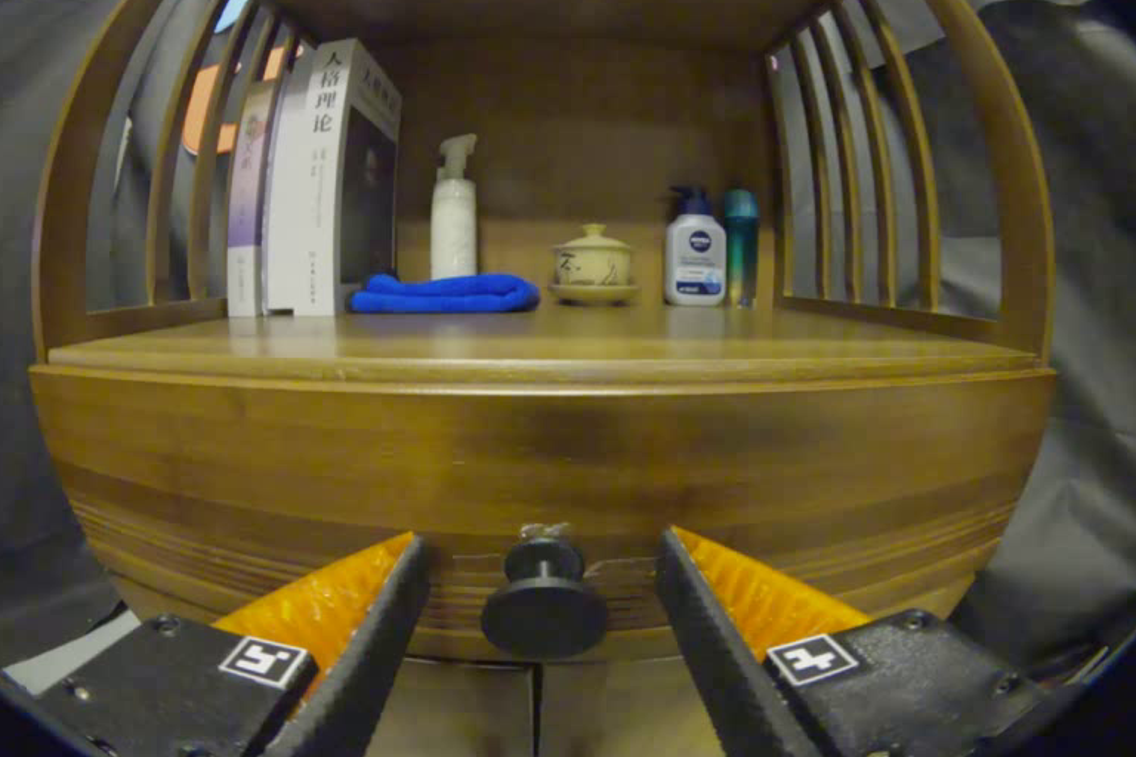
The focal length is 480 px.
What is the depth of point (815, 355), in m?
0.16
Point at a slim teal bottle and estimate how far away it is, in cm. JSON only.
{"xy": [743, 210], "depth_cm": 44.3}
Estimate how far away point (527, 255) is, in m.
0.48
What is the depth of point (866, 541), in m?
0.15
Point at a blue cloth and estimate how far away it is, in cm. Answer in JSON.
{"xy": [466, 292], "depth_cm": 35.0}
